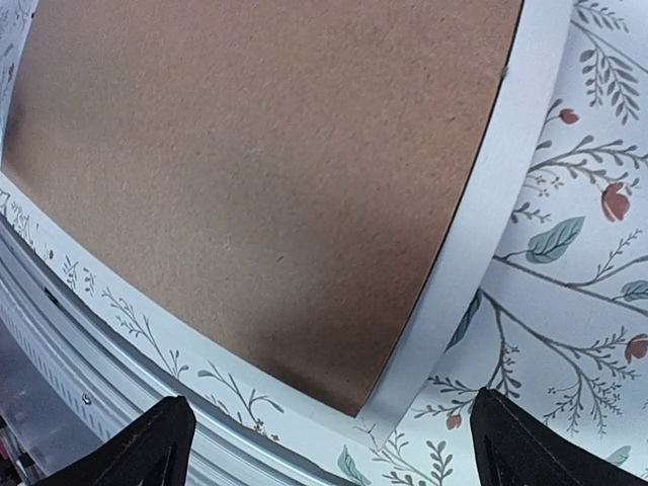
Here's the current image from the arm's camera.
Input: Can you tell how far pixel (486, 47) is from the camera? (Unit: cm)
Output: 7.9 cm
Input: Would you say pixel (208, 420) lies more than 8 cm from where the camera is?
Output: yes
Input: Find the real distance, not the image one, between pixel (106, 339) and pixel (208, 420). (Unit: cm)
Output: 8.6 cm
Input: Depth to pixel (210, 137), please. (Unit: cm)
Output: 11.1 cm
Input: need distance pixel (210, 137) to pixel (420, 198)
(Unit: cm)
Output: 7.3 cm
Input: From the camera, how far is pixel (232, 414)? (Unit: cm)
Output: 15.5 cm
